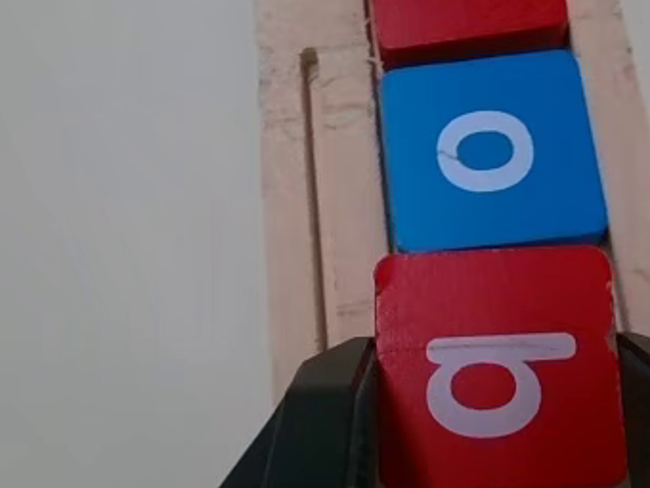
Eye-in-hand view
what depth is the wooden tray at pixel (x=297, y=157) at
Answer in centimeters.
13.6 centimeters
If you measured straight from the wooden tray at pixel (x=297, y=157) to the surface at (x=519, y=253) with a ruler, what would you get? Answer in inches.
2.0 inches
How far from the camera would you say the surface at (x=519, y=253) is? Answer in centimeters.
9.8 centimeters
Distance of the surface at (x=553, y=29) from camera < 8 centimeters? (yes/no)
no
